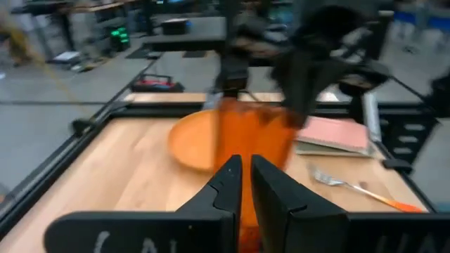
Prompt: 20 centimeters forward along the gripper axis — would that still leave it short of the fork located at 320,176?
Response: Yes.

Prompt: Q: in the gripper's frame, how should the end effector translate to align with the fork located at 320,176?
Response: Right by 18.3 centimeters / down by 19.8 centimeters.

